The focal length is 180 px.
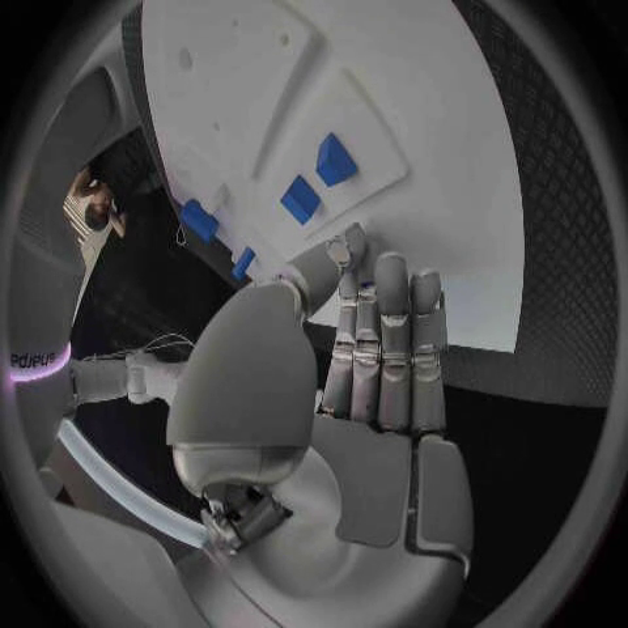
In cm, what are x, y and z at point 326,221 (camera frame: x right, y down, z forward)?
(0.8, -5.8, 13.0)

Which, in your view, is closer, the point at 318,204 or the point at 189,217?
the point at 318,204

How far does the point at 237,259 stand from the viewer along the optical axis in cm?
31.4

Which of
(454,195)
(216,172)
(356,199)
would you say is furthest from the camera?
(216,172)

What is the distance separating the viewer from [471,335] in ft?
0.455

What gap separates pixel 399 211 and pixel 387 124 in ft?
0.150

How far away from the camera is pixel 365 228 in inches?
4.93

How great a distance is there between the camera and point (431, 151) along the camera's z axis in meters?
0.062

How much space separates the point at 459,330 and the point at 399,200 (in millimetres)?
127

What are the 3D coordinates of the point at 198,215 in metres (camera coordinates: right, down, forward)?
(-0.189, -0.129, 0.230)

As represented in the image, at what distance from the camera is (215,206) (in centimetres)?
18.5

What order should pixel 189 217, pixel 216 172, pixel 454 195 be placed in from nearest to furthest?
pixel 454 195
pixel 216 172
pixel 189 217

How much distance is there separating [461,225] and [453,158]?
35mm

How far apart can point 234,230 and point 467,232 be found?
27.9 centimetres

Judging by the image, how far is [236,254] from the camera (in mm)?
302

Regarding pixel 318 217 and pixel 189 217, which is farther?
pixel 189 217

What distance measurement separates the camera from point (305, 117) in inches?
3.08

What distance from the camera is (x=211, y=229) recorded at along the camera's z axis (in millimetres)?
245

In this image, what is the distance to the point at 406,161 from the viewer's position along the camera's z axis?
75 millimetres

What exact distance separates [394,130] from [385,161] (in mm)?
15

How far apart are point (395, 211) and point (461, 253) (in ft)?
0.167

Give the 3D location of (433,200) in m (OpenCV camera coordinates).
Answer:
(0.068, -0.053, 0.081)

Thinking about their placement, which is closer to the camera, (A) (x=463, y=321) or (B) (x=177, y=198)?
(A) (x=463, y=321)
